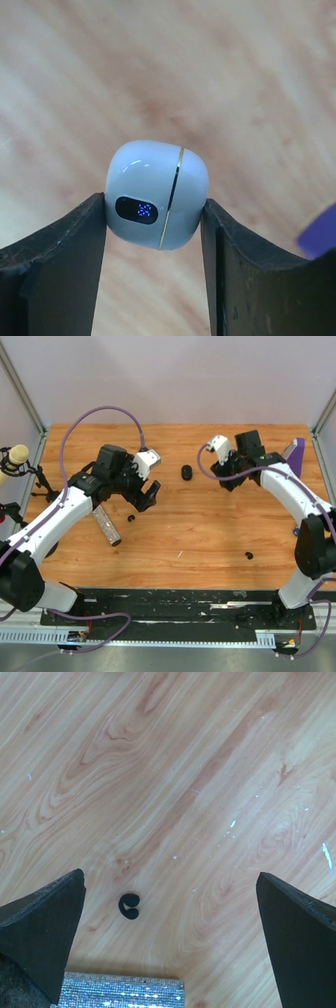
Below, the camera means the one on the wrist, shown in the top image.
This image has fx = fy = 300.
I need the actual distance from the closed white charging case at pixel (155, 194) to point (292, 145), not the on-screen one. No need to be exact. 21 centimeters
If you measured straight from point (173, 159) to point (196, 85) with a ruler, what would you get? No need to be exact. 16 centimeters
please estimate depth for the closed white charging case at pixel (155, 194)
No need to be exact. 13 centimeters
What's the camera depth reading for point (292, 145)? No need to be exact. 29 centimeters
